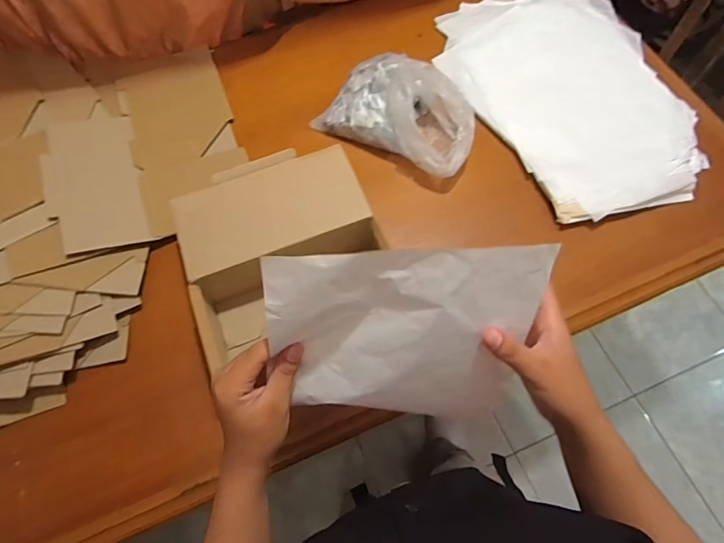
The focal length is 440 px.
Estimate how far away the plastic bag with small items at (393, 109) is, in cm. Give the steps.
Edge pixels: (338, 91), (472, 146)
Real span ≈ 24.3 cm
Span in pixels = √((472 − 338)² + (146 − 91)²) = 145 px
Distance from the camera = focal length × real span / span in pixels = 440 × 24.3 / 145 = 73.7 cm
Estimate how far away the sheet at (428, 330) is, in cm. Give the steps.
Edge pixels: (262, 289), (550, 278)
Real span ≈ 22.5 cm
Span in pixels = √((550 − 262)² + (289 − 278)²) = 288 px
Distance from the camera = focal length × real span / span in pixels = 440 × 22.5 / 288 = 34.4 cm
